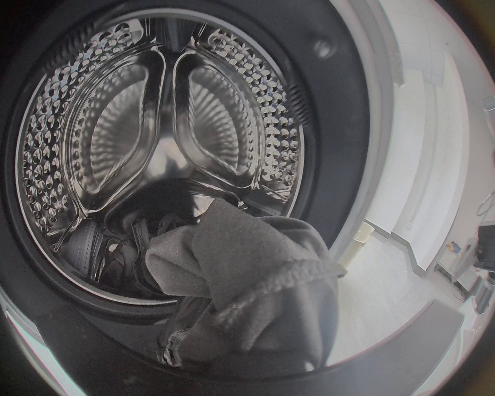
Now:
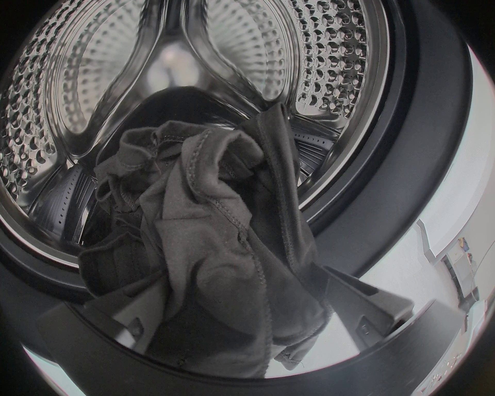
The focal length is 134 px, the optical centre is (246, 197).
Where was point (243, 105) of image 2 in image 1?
[219, 182]
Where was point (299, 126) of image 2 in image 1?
[261, 196]
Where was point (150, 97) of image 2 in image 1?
[152, 180]
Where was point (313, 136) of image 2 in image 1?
[268, 208]
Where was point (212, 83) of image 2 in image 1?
[196, 170]
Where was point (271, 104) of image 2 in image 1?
[241, 177]
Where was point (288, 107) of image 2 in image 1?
[255, 178]
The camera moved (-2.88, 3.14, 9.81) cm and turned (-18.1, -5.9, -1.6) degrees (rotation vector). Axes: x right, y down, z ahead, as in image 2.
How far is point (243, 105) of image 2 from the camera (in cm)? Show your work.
Match in image 1: (219, 182)
Lens distortion: too large to triangulate
Depth ≈ 23.4 cm
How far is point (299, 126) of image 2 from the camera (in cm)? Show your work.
Match in image 1: (261, 196)
Lens distortion: too large to triangulate
Depth ≈ 24.0 cm
